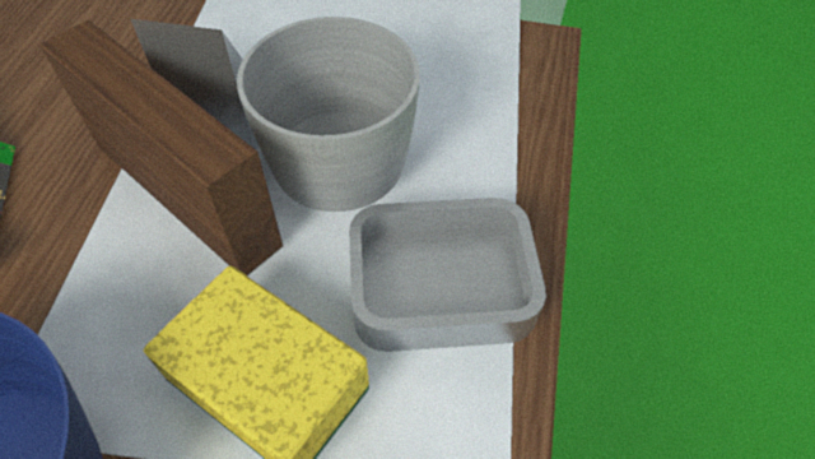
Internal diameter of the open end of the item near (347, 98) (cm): 10.6 centimetres
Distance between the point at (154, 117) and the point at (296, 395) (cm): 17.0 centimetres
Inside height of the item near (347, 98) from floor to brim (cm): 7.7 centimetres
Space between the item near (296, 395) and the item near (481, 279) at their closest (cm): 1.8 centimetres
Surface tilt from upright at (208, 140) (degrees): 90 deg
